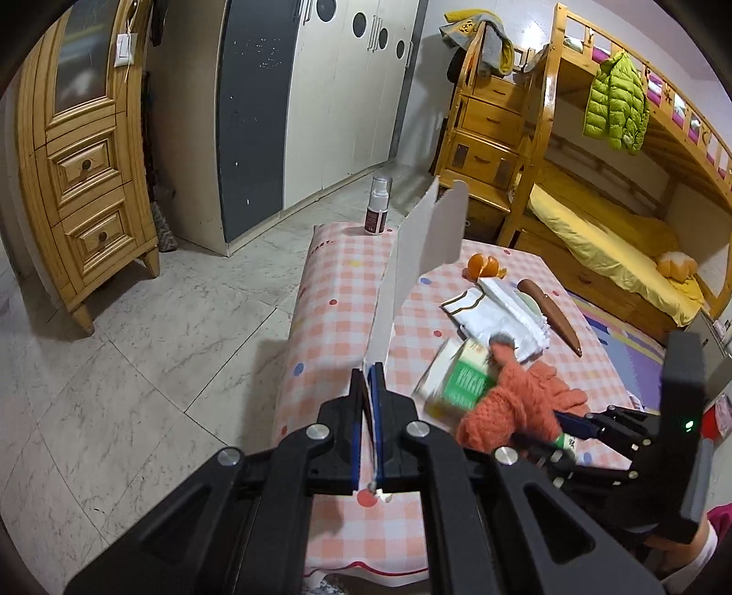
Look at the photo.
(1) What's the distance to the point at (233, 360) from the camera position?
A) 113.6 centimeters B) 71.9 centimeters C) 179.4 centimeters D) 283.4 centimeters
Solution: B
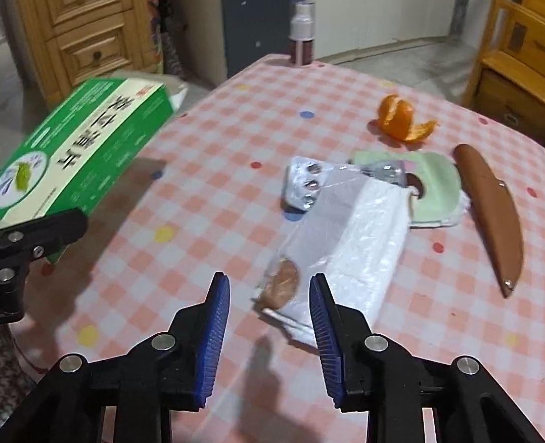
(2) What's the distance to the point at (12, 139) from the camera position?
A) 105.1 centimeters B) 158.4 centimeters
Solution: A
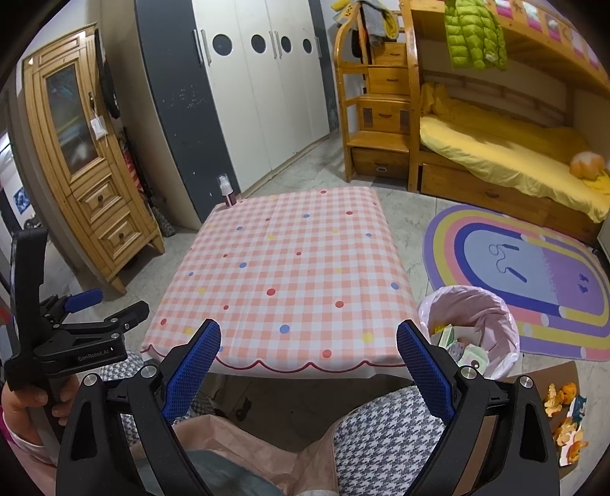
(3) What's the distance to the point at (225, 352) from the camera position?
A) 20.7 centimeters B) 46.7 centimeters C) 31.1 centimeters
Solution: C
